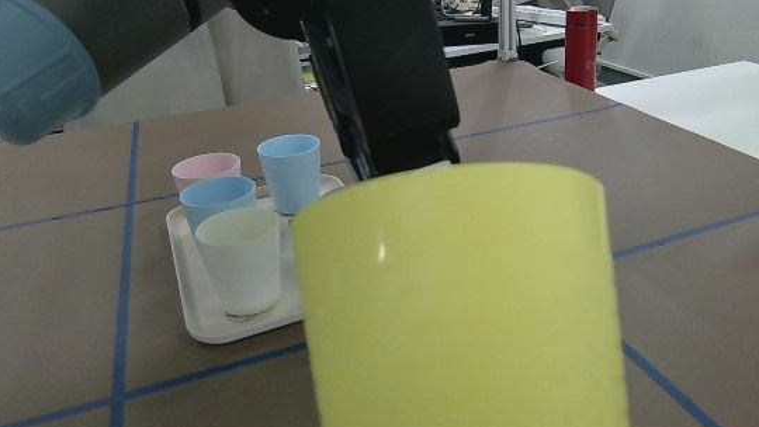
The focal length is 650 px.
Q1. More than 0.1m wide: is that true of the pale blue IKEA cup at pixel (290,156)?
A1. No

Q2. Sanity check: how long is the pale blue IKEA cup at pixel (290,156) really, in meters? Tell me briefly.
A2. close to 0.102m

